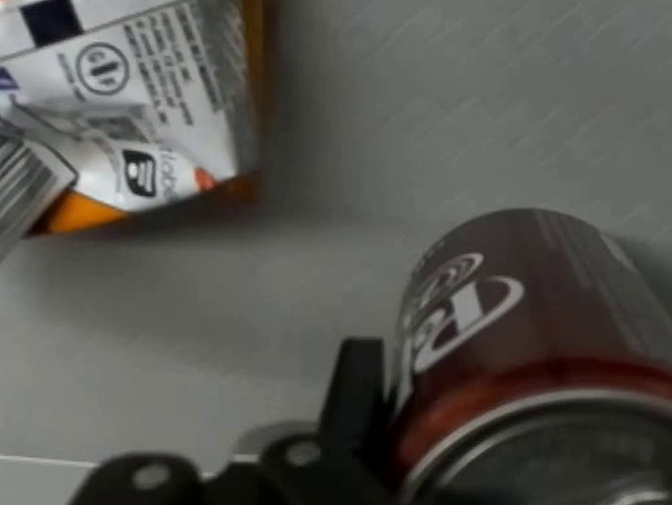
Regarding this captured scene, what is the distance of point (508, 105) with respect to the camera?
0.230m

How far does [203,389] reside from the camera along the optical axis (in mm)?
262

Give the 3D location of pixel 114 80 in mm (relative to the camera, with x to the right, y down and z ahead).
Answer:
(-41, -32, 177)

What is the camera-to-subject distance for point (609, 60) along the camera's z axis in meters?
0.225

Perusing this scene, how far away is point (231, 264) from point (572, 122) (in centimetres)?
9.4

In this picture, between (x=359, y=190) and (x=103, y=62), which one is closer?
(x=103, y=62)

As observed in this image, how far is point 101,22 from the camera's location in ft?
0.573

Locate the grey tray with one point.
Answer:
(570, 49)

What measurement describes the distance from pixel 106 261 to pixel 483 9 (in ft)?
0.383

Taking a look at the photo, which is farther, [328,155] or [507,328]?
[328,155]

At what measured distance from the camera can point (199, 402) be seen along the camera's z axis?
26.3cm

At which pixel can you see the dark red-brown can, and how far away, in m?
[543,314], 0.142 m

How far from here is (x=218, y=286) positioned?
25.2 centimetres

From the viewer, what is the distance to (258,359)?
25.7 cm

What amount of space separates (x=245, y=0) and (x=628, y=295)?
0.105 metres

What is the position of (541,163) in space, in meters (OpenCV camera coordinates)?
(0.051, -0.022, 0.234)

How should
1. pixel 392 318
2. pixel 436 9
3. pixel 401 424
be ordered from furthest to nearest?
pixel 392 318 > pixel 436 9 > pixel 401 424

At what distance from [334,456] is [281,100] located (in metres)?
0.136

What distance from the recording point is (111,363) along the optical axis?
10.33 inches
